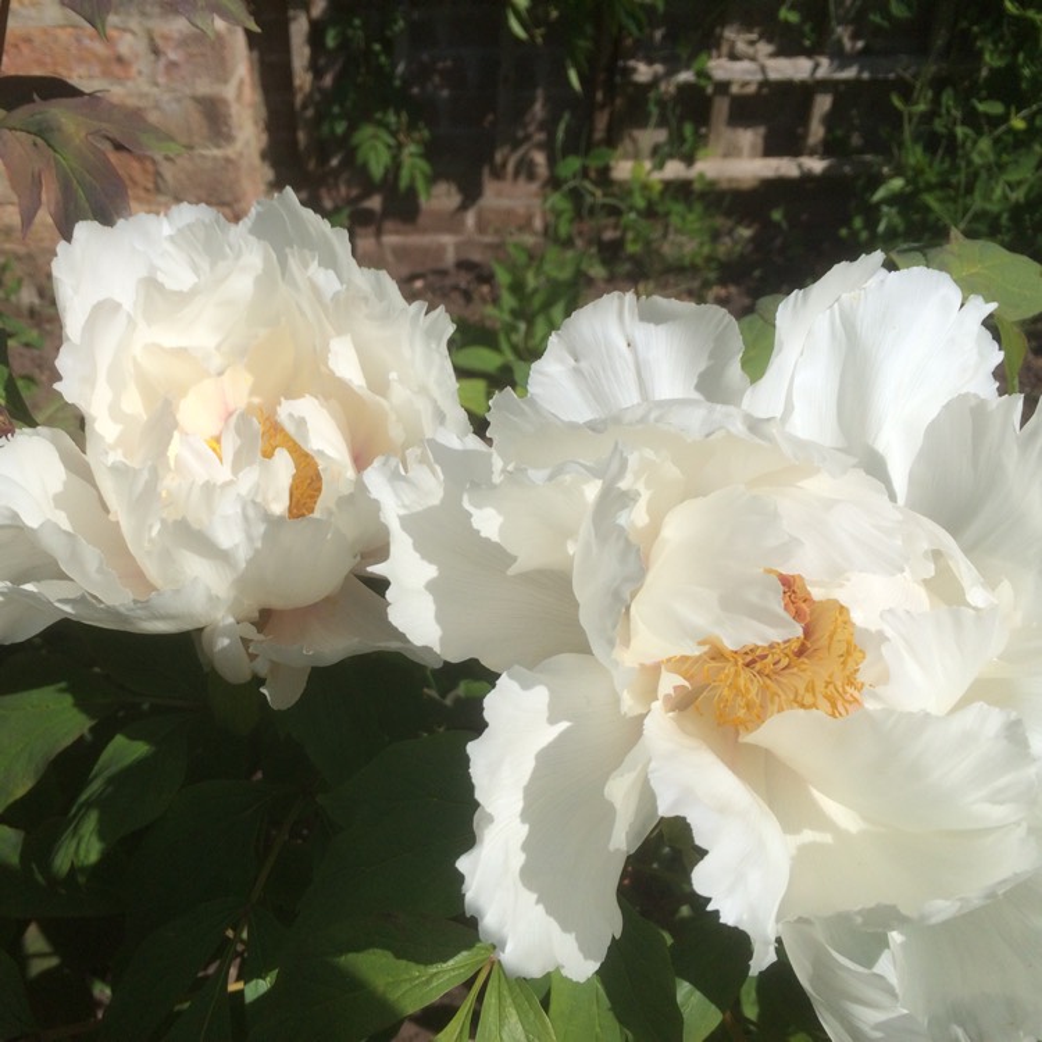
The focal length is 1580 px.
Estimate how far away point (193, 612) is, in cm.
42.5
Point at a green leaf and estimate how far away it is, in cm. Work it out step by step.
Pixel: (398, 834)
Opposite edges: (306, 931), (464, 734)
Size in pixels = sqrt((464 - 306)^2 + (931 - 734)^2) = 253 px
Real size: about 7.1 cm
Distance from the camera = focal length * real size / size in pixels = 1580 * 7.1 / 253 = 44.3 cm
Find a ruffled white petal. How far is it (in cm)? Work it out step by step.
Pixel: (553, 817)
Opposite edges: (542, 973), (564, 656)
Size in pixels = sqrt((564 - 542)^2 + (973 - 656)^2) = 318 px
Real size: about 8.2 cm
Distance from the camera = focal length * real size / size in pixels = 1580 * 8.2 / 318 = 40.7 cm
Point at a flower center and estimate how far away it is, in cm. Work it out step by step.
Pixel: (775, 667)
Opposite edges: (666, 702), (856, 642)
Size in pixels = sqrt((856 - 666)^2 + (702 - 642)^2) = 199 px
Real size: about 5.5 cm
Distance from the camera = focal length * real size / size in pixels = 1580 * 5.5 / 199 = 43.7 cm
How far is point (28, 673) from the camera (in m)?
0.495
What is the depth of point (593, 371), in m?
0.426
